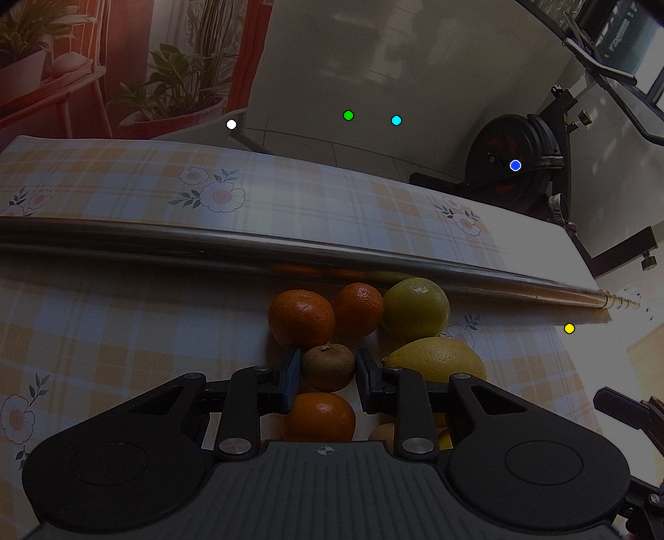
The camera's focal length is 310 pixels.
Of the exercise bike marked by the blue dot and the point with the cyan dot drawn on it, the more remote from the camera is the point with the cyan dot drawn on it.
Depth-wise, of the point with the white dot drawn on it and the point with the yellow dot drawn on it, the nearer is the point with the yellow dot drawn on it.
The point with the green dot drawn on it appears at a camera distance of 46.3 inches.
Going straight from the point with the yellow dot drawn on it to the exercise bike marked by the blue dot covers 35.4 inches.
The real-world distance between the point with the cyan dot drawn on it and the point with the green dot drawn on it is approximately 8.5 inches.
